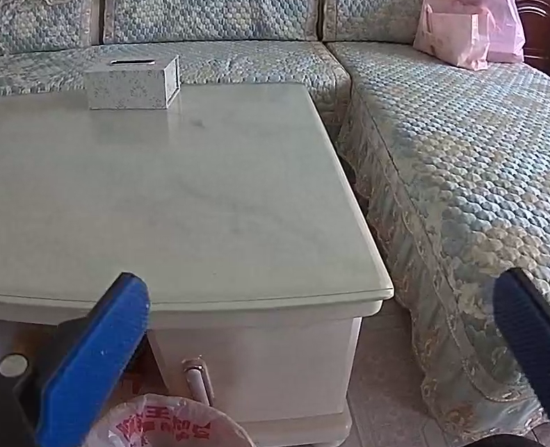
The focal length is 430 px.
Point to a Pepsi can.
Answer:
I can't tell, because I don't see any Pepsi can.
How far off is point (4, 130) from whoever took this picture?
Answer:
around 29.4 in
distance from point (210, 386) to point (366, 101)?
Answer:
around 33.1 in
